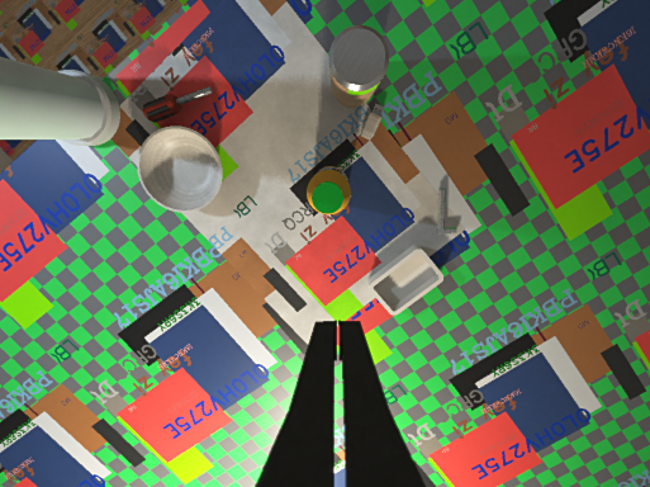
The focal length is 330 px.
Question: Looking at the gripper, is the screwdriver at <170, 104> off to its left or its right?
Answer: left

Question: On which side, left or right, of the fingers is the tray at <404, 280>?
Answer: right

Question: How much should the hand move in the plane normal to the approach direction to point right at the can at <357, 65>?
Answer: right by 0.7 inches, up by 5.4 inches

